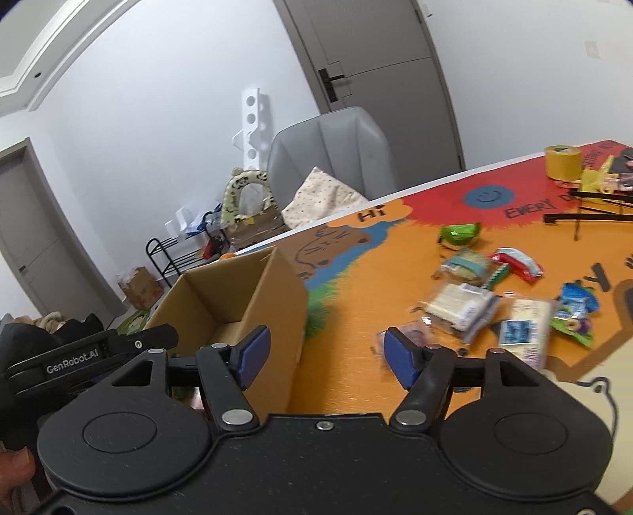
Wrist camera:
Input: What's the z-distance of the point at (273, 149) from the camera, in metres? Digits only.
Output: 1.079
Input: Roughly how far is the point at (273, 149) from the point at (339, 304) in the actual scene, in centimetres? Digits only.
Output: 88.3
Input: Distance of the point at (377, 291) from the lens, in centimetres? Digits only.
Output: 37.0
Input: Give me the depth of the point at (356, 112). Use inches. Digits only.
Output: 39.5
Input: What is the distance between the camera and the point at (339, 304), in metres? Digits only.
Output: 0.376
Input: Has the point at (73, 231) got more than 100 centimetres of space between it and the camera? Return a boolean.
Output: true
